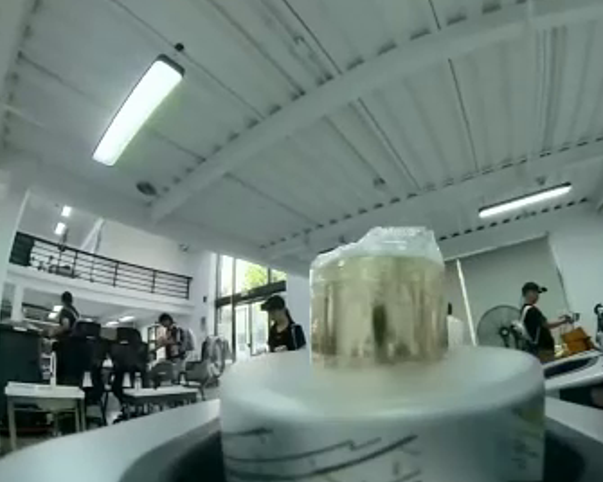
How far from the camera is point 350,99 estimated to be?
75.26 inches

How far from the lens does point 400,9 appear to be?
141.0 cm

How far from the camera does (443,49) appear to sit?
56.72 inches

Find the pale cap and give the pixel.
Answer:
[378, 294]

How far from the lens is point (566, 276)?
3288 millimetres

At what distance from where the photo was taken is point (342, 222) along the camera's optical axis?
4.14 meters

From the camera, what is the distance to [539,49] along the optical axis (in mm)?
1365

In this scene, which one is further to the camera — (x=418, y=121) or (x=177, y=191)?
(x=177, y=191)

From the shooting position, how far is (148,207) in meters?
3.74

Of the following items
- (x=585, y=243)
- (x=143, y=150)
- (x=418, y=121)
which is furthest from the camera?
(x=585, y=243)

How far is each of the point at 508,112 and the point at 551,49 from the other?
749 millimetres

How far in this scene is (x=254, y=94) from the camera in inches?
85.04

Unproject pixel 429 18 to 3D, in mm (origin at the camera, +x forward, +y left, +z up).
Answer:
(1421, -744, 1527)

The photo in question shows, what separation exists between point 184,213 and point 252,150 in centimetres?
191.9

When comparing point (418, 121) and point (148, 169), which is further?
point (148, 169)

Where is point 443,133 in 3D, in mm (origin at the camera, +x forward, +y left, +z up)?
(2399, -1369, 1119)

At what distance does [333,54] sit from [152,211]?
300.5 cm

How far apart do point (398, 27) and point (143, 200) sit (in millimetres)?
3504
